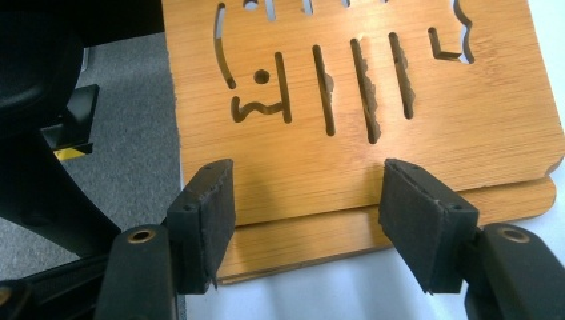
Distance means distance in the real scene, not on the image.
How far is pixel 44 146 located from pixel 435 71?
0.258 meters

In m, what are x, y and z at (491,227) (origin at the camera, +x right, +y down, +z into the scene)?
(0.045, 0.015, 0.062)

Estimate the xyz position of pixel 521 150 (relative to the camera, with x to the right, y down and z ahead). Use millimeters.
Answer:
(94, -4, 113)

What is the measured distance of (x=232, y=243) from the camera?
94mm

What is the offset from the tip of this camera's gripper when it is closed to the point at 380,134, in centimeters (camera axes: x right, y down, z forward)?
(3.0, -1.7, 0.2)

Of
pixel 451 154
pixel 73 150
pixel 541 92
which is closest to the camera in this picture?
pixel 451 154

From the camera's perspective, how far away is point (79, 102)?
3.382 feet

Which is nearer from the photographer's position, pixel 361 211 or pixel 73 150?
pixel 361 211

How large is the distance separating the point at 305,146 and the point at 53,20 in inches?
7.28

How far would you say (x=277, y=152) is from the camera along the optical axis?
4.06 inches

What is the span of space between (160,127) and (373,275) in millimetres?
986

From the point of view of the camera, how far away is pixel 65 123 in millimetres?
980

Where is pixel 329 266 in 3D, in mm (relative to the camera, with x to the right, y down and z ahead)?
(17, 38, 105)

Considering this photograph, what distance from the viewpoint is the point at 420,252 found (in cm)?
7.1

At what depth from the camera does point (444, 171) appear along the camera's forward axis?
9.8 cm

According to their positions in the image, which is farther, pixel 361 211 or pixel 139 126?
pixel 139 126

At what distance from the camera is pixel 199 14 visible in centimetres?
13.6

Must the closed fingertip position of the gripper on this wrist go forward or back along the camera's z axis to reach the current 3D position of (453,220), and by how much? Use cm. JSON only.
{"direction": "back", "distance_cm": 5.0}

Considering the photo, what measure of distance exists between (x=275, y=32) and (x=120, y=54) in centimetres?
132.1

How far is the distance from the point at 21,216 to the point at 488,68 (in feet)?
1.131

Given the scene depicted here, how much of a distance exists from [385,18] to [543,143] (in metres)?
0.083

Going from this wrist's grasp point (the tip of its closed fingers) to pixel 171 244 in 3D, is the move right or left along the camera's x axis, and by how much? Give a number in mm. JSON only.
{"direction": "left", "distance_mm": 34}

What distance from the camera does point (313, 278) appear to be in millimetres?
103

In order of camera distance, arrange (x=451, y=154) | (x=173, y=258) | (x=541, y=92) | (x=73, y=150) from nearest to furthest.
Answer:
(x=173, y=258)
(x=451, y=154)
(x=541, y=92)
(x=73, y=150)

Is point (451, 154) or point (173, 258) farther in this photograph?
point (451, 154)

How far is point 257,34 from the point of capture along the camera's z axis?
13.2 cm

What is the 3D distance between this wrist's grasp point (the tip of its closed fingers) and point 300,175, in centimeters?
1.1
